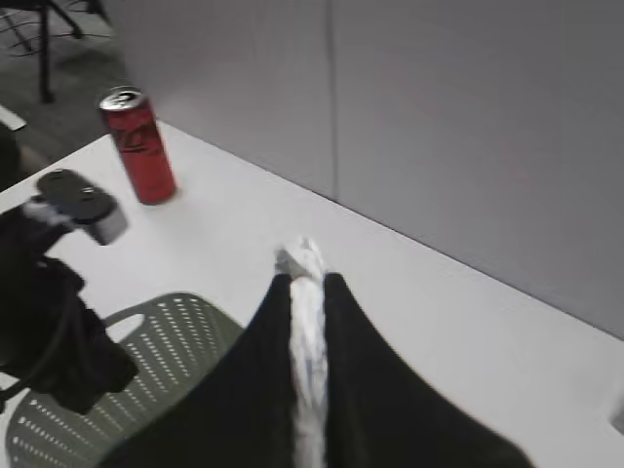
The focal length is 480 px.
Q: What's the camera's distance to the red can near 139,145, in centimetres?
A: 56.1 cm
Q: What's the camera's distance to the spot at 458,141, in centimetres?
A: 42.5 cm
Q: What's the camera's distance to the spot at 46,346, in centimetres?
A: 25.3 cm
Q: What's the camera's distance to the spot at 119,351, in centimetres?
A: 31.0 cm
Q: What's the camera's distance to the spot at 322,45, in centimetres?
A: 45.9 cm
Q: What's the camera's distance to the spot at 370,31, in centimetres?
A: 41.4 cm
